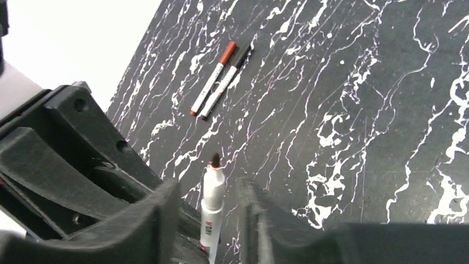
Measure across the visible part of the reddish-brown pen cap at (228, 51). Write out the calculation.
Real size ~ 4.1 cm
Edges: (222, 63), (234, 42)
Size in the image = sqrt((234 - 222)**2 + (63 - 42)**2) = 24 px
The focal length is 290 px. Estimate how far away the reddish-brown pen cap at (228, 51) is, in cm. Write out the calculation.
Distance from the camera = focal length * real size / size in the image = 290 * 4.1 / 24 = 49.5 cm
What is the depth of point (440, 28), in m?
0.30
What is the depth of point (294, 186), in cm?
34.8
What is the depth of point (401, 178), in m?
0.28
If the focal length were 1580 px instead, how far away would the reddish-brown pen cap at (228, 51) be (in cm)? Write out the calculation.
Distance from the camera = focal length * real size / size in the image = 1580 * 4.1 / 24 = 269.9 cm
